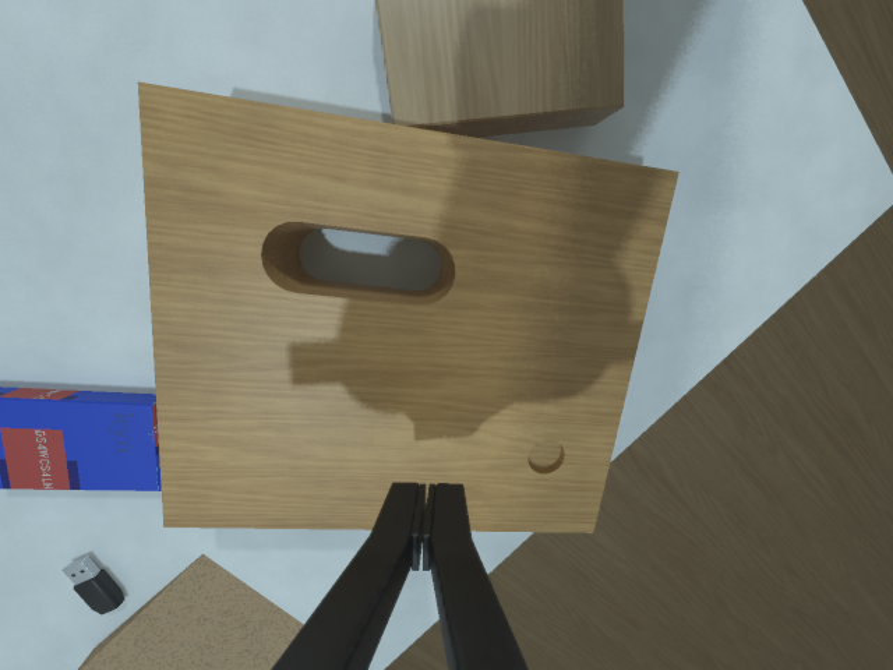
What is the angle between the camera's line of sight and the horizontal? 75 deg
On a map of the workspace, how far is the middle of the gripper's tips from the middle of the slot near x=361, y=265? 81 mm
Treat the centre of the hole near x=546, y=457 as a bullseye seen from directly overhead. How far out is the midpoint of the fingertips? 58 mm
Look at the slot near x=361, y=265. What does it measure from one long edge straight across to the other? 26 mm
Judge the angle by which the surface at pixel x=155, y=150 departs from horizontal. 0 deg
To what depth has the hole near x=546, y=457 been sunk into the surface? 5 mm
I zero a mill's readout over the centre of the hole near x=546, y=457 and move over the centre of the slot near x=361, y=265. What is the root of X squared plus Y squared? 119 mm
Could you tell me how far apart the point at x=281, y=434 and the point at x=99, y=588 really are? 173 mm
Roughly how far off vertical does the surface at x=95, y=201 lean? 90 deg
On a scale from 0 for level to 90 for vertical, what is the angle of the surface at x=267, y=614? 11 deg
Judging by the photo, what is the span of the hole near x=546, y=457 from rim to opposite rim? 18 mm
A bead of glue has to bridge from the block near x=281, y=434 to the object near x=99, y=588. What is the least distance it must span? 95 mm
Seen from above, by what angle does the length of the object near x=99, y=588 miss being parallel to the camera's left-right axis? 68 deg
